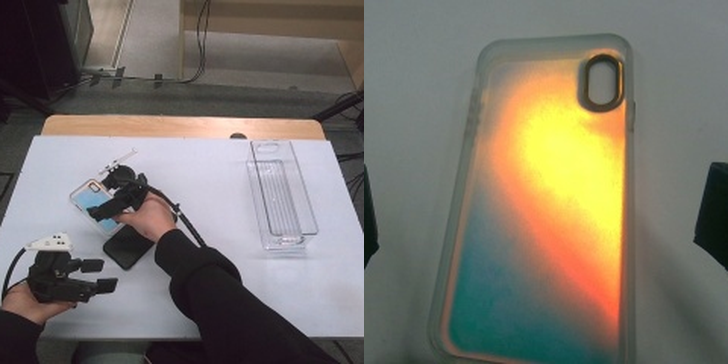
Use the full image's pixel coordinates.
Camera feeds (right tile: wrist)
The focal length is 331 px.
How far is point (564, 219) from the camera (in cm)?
13.7
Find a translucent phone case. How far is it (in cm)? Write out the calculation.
Location: (548, 205)
Opposite edges: (452, 199), (633, 199)
Apparent span = 633 - 452 = 181 px
Physical span ~ 7.8 cm
Depth = focal length * physical span / apparent span = 331 * 7.8 / 181 = 14.3 cm
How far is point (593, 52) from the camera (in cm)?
16.4
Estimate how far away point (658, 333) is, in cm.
11.7
